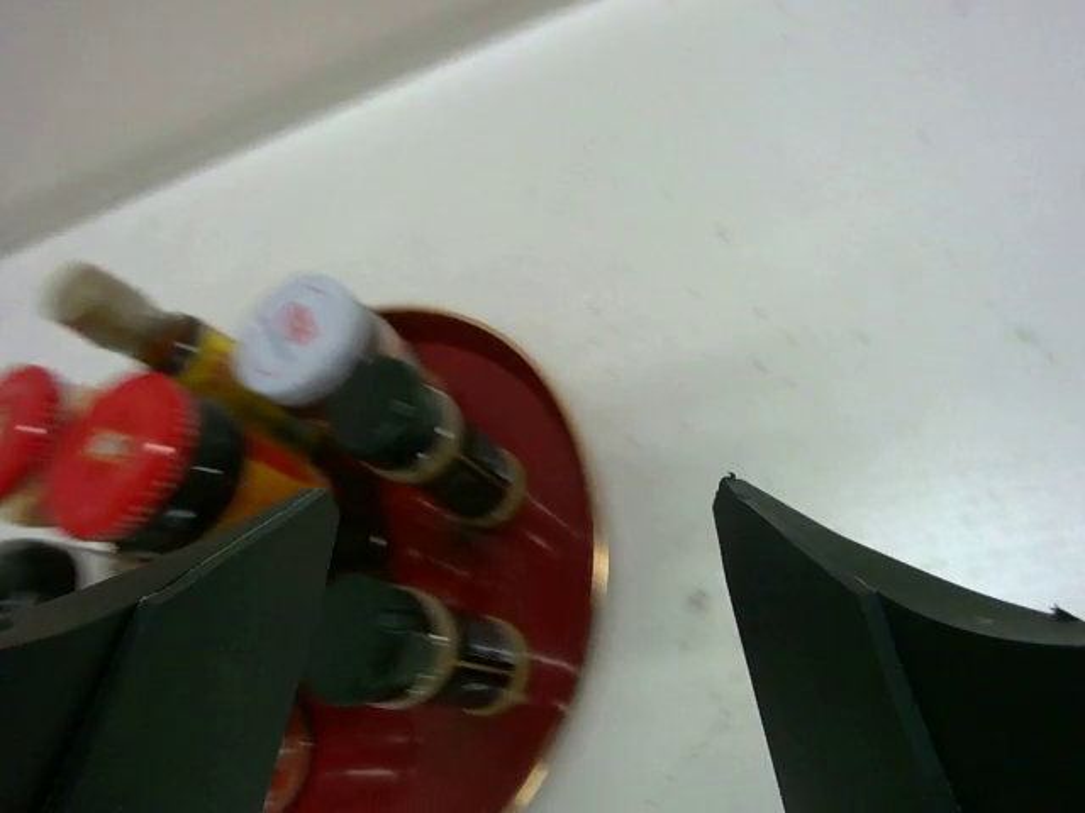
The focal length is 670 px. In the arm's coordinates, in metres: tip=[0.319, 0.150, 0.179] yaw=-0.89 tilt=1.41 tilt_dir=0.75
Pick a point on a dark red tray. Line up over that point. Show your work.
Dark red tray: pixel (533, 575)
Where the gripper would land: (687, 632)
Gap right in the picture: about -0.067 m
Gap up in the picture: about 0.031 m
Picture right, in the arm's axes = (cos(yaw), sin(yaw)) = (cos(-0.89), sin(-0.89)) = (0.629, -0.777)
Picture up, in the arm's axes = (-sin(yaw), cos(yaw)) = (0.777, 0.629)
Move = gap right * picture right + gap up * picture up = -0.067 * (0.629, -0.777) + 0.031 * (0.777, 0.629) = (-0.018, 0.072) m
New position = tip + move = (0.319, 0.150) + (-0.018, 0.072) = (0.301, 0.222) m
Length of the move = sqrt((-0.018)^2 + 0.072^2) = 0.074 m
Lined up before moving (within 0.02 m)? 0.074 >= 0.02, so no
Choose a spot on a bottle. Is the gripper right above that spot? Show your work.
Bottle: pixel (156, 470)
Where the gripper would land: (687, 632)
Gap right in the picture: about -0.147 m
Gap up in the picture: about 0.041 m
Picture right, in the arm's axes = (cos(yaw), sin(yaw)) = (cos(-0.89), sin(-0.89)) = (0.629, -0.777)
Picture up, in the arm's axes = (-sin(yaw), cos(yaw)) = (0.777, 0.629)
Move = gap right * picture right + gap up * picture up = -0.147 * (0.629, -0.777) + 0.041 * (0.777, 0.629) = (-0.061, 0.140) m
New position = tip + move = (0.319, 0.150) + (-0.061, 0.140) = (0.258, 0.290) m
Length of the move = sqrt((-0.061)^2 + 0.140^2) = 0.153 m
Lined up (within 0.02 m)? 0.153 >= 0.02, so no
